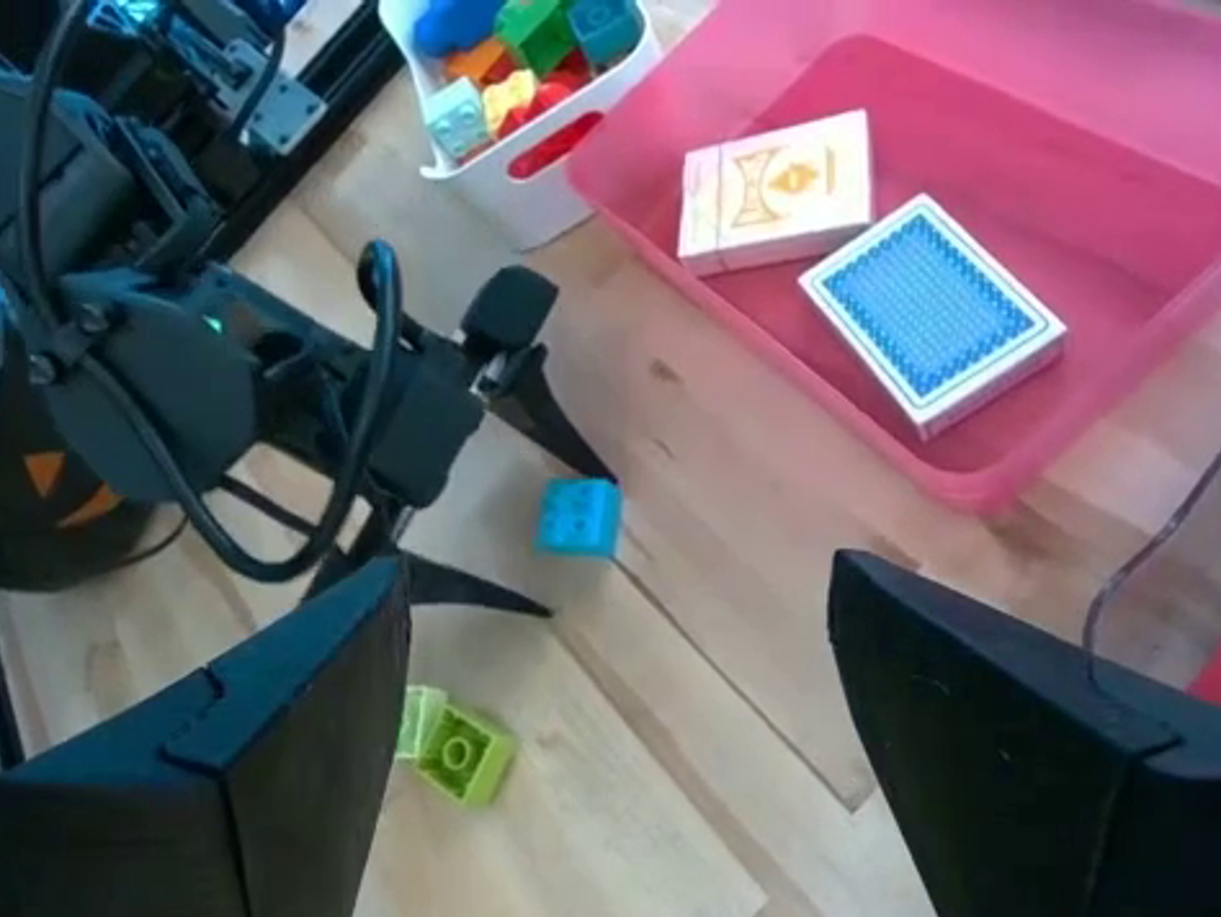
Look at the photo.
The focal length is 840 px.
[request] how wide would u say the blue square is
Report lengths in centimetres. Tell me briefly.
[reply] In reality, the blue square is 3.7 centimetres wide.
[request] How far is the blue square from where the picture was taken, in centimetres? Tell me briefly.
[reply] The scene depth at the blue square is 38.5 centimetres.
